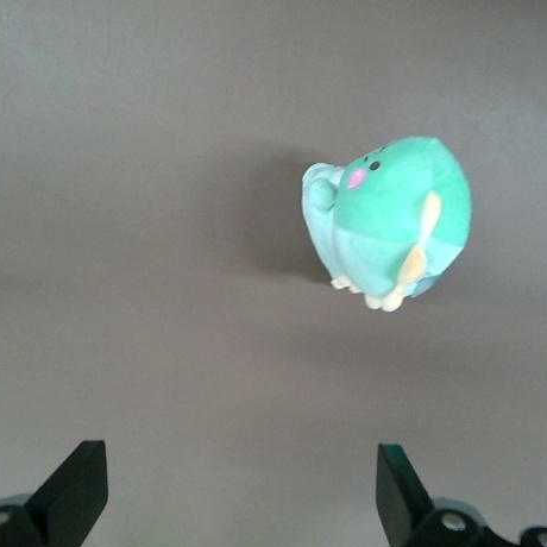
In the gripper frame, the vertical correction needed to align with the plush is nine centimetres up.
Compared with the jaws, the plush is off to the right.
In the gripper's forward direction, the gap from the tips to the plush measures seventeen centimetres.
